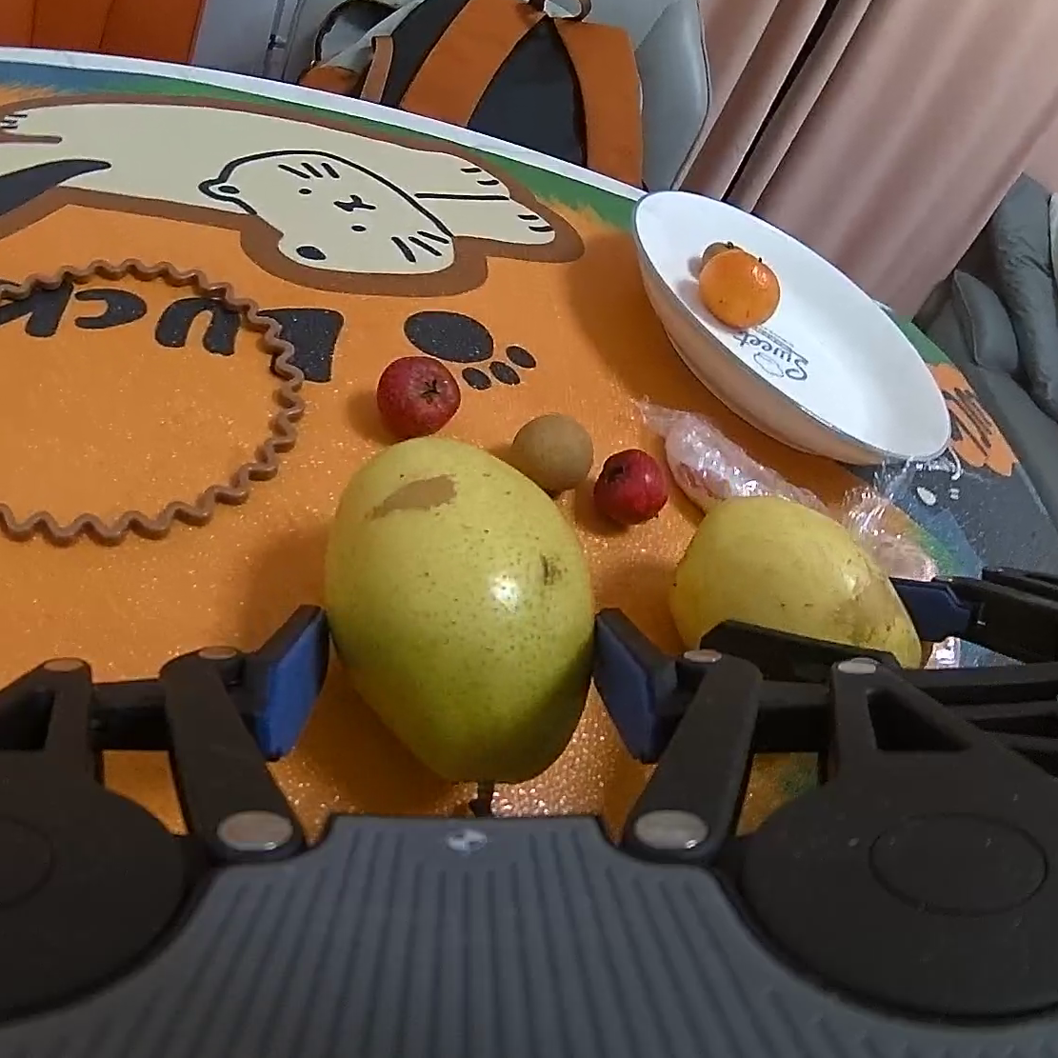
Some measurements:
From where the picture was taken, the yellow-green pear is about 12.6 centimeters away.
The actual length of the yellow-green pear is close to 7.6 centimeters.
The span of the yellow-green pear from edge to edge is 5.3 centimeters.
